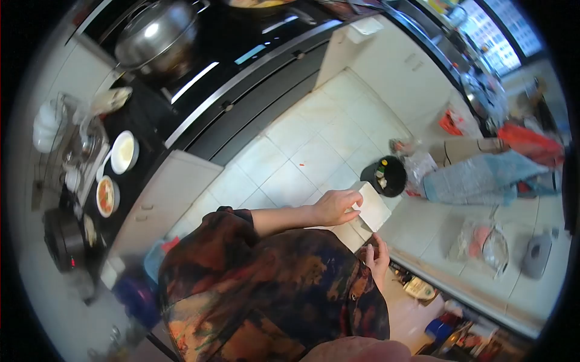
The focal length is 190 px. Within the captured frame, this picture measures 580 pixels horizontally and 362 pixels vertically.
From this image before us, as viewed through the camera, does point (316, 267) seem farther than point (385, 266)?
No

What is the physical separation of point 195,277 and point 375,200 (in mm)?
1142

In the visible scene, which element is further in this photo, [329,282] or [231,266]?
[329,282]

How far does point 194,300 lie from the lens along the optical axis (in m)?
0.136

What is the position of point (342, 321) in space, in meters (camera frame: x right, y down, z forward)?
(0.068, 0.181, 0.199)

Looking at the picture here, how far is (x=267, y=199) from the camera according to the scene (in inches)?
51.03

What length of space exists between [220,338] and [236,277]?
71 millimetres

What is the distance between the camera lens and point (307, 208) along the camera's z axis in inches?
16.41

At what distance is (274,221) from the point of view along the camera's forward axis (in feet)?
1.337

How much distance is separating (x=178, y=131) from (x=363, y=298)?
26.65 inches

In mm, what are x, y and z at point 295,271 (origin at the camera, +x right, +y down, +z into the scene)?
(4, 113, 235)

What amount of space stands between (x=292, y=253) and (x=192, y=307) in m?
0.159

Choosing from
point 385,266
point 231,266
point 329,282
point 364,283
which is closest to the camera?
point 231,266

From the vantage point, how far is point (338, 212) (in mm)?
393

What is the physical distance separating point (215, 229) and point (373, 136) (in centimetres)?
138.7

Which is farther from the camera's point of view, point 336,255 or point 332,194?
point 332,194

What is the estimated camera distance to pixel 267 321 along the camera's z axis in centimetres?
14.4

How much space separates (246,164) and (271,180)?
0.699 feet

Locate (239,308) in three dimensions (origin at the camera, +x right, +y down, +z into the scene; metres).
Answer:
(-0.054, 0.122, 0.154)

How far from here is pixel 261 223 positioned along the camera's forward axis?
406 mm

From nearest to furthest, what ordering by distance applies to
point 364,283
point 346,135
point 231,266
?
1. point 231,266
2. point 364,283
3. point 346,135

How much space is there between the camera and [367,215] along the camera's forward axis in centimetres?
112.4

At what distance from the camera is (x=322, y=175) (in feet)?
4.241
